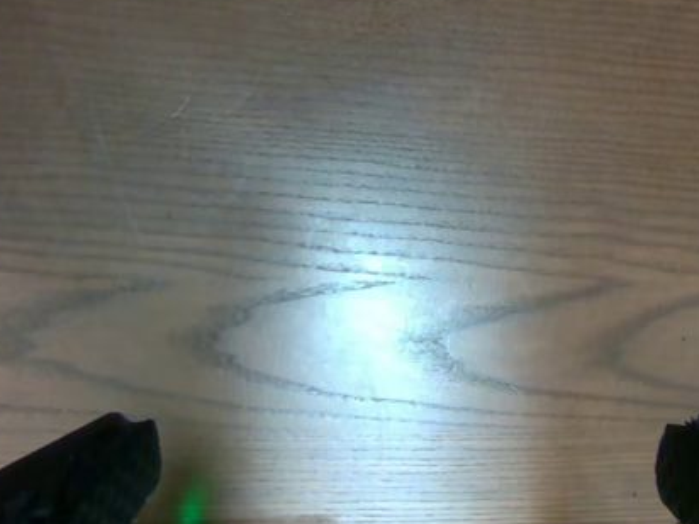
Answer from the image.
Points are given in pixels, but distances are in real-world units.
The segment joining point (513, 224) and point (333, 460) has a length of 16.8 centimetres.
The distance between the camera and point (464, 306) comes out to 26.7 centimetres.
The camera is separated from point (513, 224) by 24.6 centimetres.
In terms of distance to the camera, between point (333, 460) and point (11, 175) the larger belongs to point (333, 460).
A straight line from point (497, 66) to point (464, 306) would be 11.3 centimetres long.
Of the two, point (99, 116) and point (226, 492), the one nearest the camera is point (99, 116).
